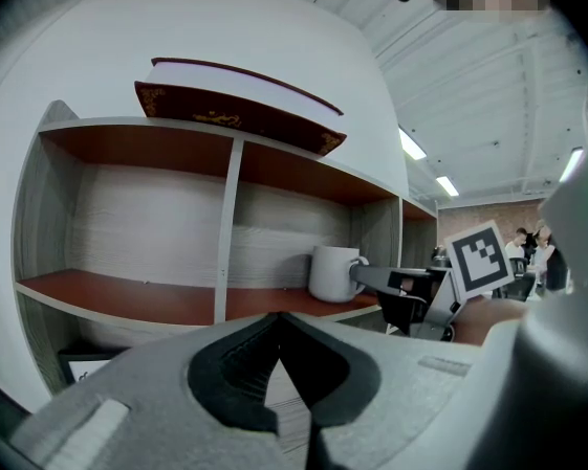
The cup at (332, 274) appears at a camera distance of 25 centimeters.
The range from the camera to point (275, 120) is 14 centimeters.
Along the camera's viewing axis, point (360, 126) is 44 centimeters out.
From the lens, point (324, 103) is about 15 centimeters away.
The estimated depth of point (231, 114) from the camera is 13 centimeters.
